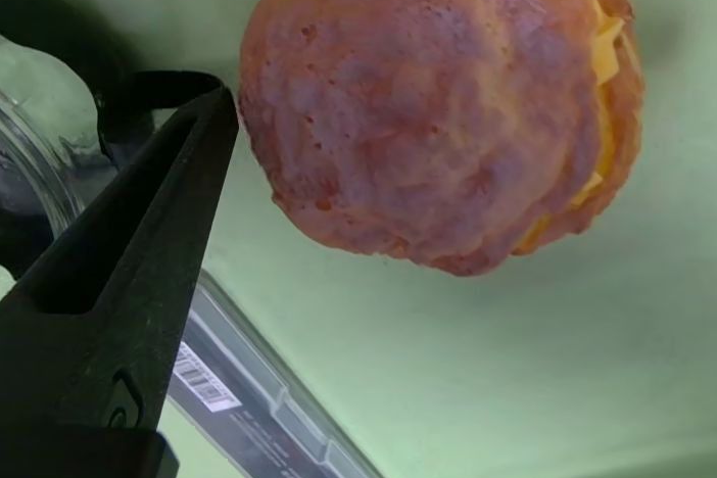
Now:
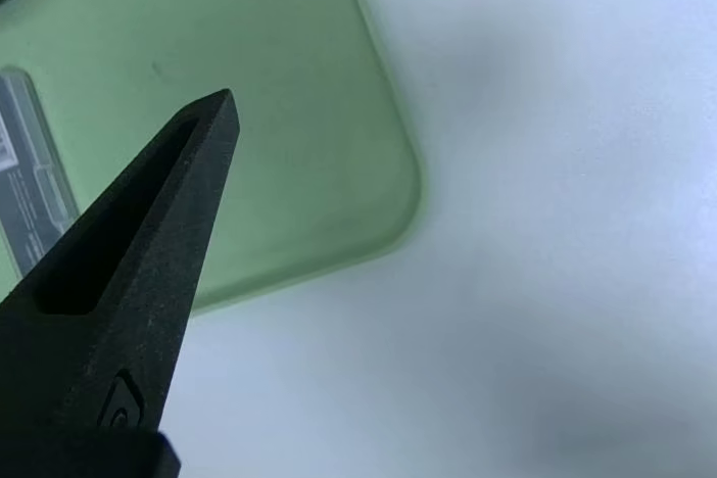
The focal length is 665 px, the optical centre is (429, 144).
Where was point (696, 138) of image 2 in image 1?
out of view
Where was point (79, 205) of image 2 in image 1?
[329, 408]
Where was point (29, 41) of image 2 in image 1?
hidden
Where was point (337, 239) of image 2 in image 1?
out of view
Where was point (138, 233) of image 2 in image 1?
on the gripper
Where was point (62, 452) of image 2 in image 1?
on the gripper
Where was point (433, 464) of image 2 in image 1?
out of view
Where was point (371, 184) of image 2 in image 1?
out of view
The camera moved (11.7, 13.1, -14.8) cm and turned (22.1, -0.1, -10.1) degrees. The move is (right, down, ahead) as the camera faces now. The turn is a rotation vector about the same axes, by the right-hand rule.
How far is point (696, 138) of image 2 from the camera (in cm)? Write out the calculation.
In image 1: out of view, so can't triangulate
Estimated depth ~ 26.8 cm
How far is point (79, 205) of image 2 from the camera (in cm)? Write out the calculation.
In image 1: (329, 408)
Lens distortion: small
With the camera's turn undone = (329, 408) rotated by (-22.1, 0.1, 10.1) degrees = (219, 747)
Shift in y = 747 - 205 = 542 px
Pixels from centre = 747 - 144 = 603 px
Depth = (focal length * move down - pixels from centre * move ahead) / shift = (665 * 13.1 - 603 * (-14.8)) / 542 = (8711.5 - (-8924.4)) / 542 = 17635.9 / 542 = 32.5 cm
